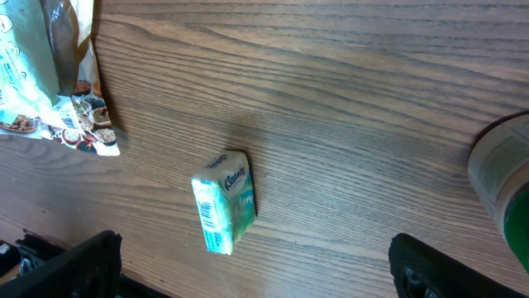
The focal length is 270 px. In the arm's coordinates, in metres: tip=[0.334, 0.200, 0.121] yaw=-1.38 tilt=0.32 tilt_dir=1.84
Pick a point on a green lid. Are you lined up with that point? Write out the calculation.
Green lid: at (517, 216)
Where the gripper would land: (315, 124)
Offset right in the image ≈ 0.102 m
Offset up in the image ≈ -0.006 m
Image right, in the arm's axes = (cos(yaw), sin(yaw)) = (cos(-1.38), sin(-1.38)) = (0.190, -0.982)
Image up, in the arm's axes = (-sin(yaw), cos(yaw)) = (0.982, 0.190)
Move = offset right · image right + offset up · image up = 0.102 · (0.190, -0.982) + (-0.006) · (0.982, 0.190) = (0.013, -0.101) m
Goal = tip + move = (0.334, 0.200) + (0.013, -0.101) = (0.347, 0.099) m
Length of the move = √(0.013² + (-0.101)²) = 0.102 m
Lined up (within 0.02 m)? 0.102 ≥ 0.02, so no
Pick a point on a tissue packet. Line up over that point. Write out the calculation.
Tissue packet: at (223, 186)
Where the gripper would land: (315, 124)
Offset right in the image ≈ -0.059 m
Offset up in the image ≈ -0.042 m
Image right, in the arm's axes = (cos(yaw), sin(yaw)) = (cos(-1.38), sin(-1.38)) = (0.190, -0.982)
Image up, in the arm's axes = (-sin(yaw), cos(yaw)) = (0.982, 0.190)
Move = offset right · image right + offset up · image up = -0.059 · (0.190, -0.982) + (-0.042) · (0.982, 0.190) = (-0.052, 0.050) m
Goal = tip + move = (0.334, 0.200) + (-0.052, 0.050) = (0.282, 0.250) m
Length of the move = √((-0.052)² + 0.050²) = 0.072 m
Already lined up (within 0.02 m)? 0.072 ≥ 0.02, so no
